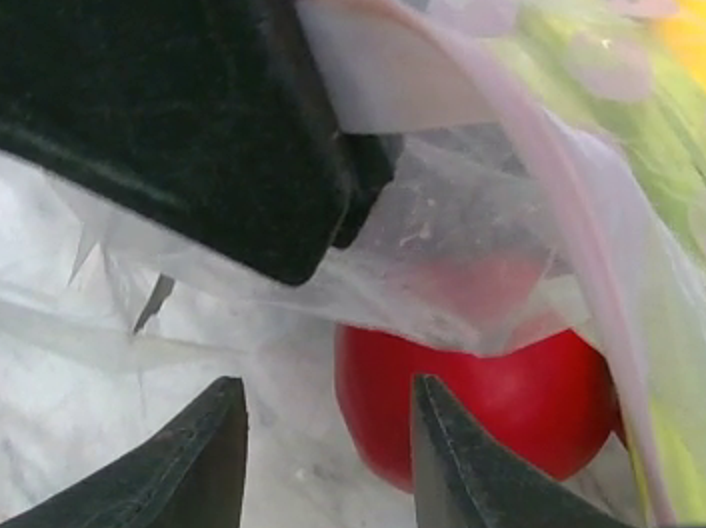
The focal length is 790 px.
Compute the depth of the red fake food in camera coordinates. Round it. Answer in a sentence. Its depth is about 20 cm.
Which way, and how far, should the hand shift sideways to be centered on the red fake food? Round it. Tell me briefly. Close to 5 cm to the right.
